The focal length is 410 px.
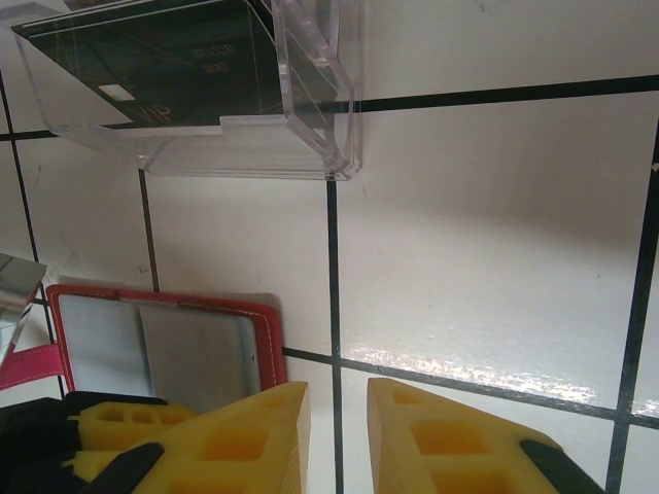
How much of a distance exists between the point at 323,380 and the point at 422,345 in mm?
48

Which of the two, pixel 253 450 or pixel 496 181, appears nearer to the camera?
pixel 253 450

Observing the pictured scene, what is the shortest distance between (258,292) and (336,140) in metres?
0.074

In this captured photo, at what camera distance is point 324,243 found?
16.0 centimetres

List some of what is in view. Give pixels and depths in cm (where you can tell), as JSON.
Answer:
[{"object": "dark credit card", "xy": [165, 51], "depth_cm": 11.9}, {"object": "holder", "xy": [165, 341], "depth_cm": 19.8}, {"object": "clear box", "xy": [319, 104]}]

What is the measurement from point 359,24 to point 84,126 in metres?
0.102

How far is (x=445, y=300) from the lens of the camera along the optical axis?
14.4 centimetres

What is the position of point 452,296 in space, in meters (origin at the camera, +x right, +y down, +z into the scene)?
(0.043, 0.016, 0.143)

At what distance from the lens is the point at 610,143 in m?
0.115

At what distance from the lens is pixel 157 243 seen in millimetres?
199

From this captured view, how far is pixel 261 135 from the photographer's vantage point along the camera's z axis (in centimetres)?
16.2

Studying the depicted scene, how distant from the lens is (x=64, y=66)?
0.452 feet

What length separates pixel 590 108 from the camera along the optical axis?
0.376 feet

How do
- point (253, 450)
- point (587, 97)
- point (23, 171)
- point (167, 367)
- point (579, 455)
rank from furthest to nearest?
point (23, 171)
point (167, 367)
point (579, 455)
point (587, 97)
point (253, 450)

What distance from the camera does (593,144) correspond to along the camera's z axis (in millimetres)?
116

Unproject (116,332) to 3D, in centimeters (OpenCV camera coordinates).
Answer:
(-11.3, 4.3, 21.5)

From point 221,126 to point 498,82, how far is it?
0.084m

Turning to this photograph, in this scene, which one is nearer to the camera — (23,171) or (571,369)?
(571,369)
